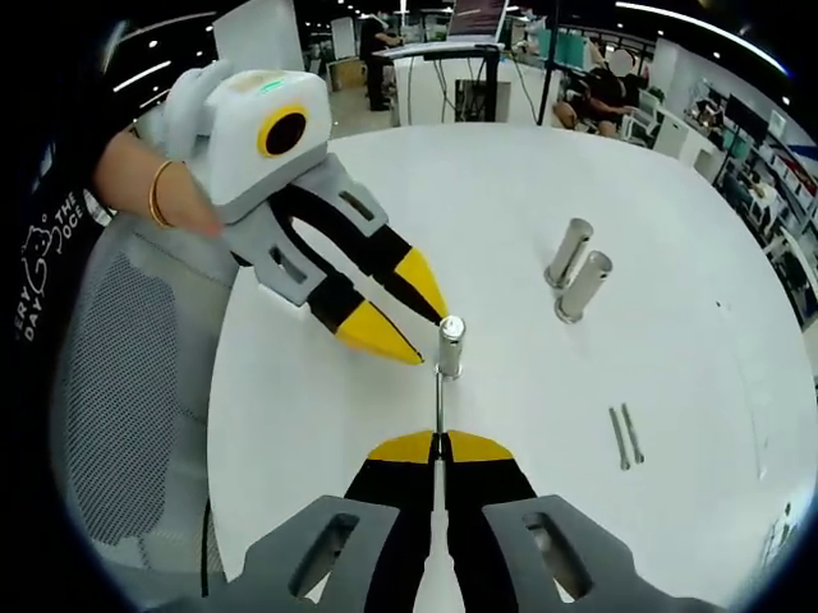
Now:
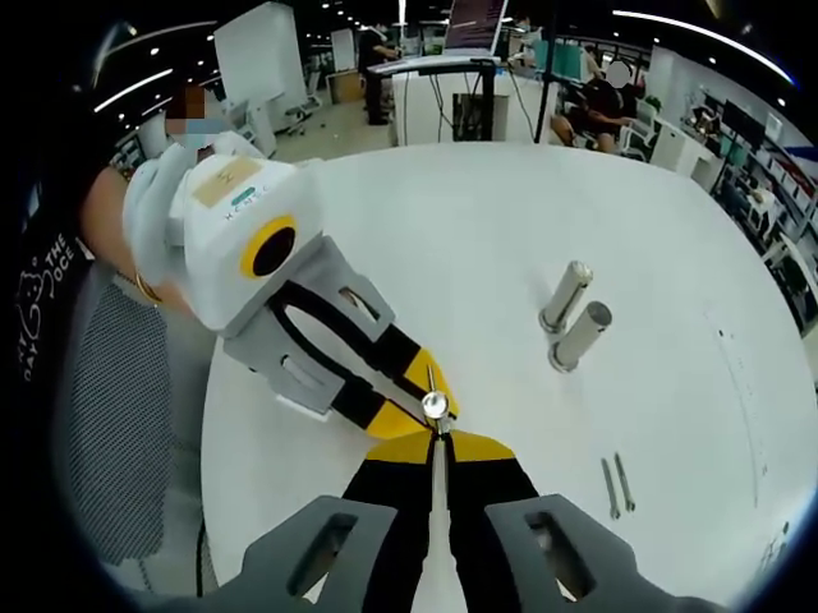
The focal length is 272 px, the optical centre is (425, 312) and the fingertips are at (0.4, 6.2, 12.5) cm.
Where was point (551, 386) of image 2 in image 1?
[556, 334]
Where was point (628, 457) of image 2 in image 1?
[634, 410]
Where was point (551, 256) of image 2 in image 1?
[554, 221]
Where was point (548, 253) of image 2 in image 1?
[551, 219]
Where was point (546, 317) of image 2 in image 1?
[551, 273]
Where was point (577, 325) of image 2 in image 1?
[580, 275]
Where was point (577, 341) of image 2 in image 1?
[581, 292]
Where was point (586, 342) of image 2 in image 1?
[589, 292]
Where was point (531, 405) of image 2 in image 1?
[538, 352]
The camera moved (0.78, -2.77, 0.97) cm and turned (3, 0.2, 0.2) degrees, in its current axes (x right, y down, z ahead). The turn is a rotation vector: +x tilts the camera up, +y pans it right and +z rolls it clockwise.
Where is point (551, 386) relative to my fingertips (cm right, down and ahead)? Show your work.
In image 1: (556, 334)
Lens distortion: too large to triangulate
Estimated depth ≈ 18.3 cm
Right of the camera ≈ 9.4 cm
Down from the camera ≈ 5.6 cm
From the fingertips = (right, down, depth) - fingertips = (9.4, 5.6, 18.3) - (0.4, 6.2, 12.5) = (9.0, -0.6, 5.8) cm
If I closed now, would that point be between the fingertips? no
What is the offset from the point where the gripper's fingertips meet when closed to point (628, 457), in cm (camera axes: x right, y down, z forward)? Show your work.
In image 1: (634, 410)
Lens distortion: too large to triangulate
Estimated depth ≈ 14.2 cm
Right of the camera ≈ 15.6 cm
Down from the camera ≈ 11.2 cm
From the fingertips = (right, down, depth) - fingertips = (15.6, 11.2, 14.2) - (0.4, 6.2, 12.5) = (15.2, 5.0, 1.7) cm
If I closed now, would that point be between the fingertips? no
